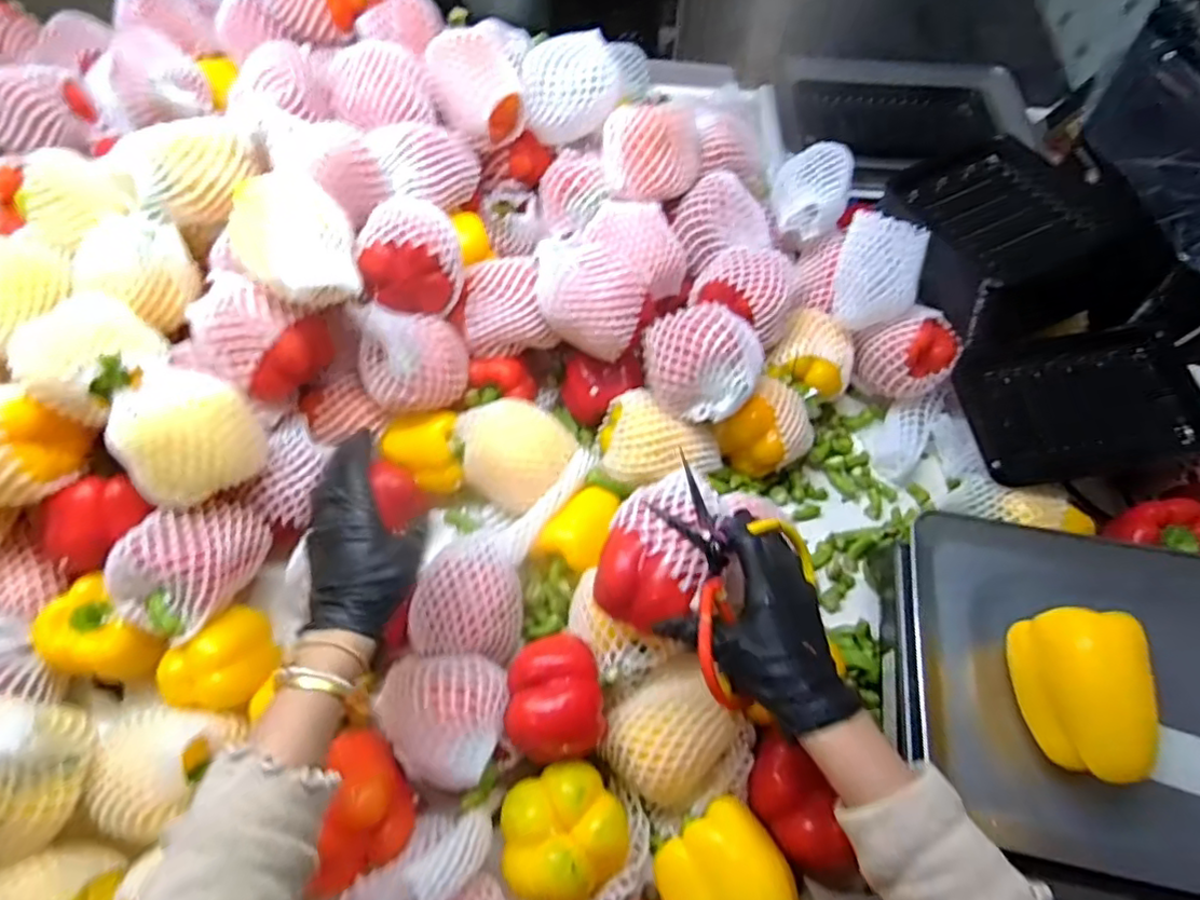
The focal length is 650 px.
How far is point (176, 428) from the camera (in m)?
0.49
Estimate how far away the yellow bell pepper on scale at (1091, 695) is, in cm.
43.5
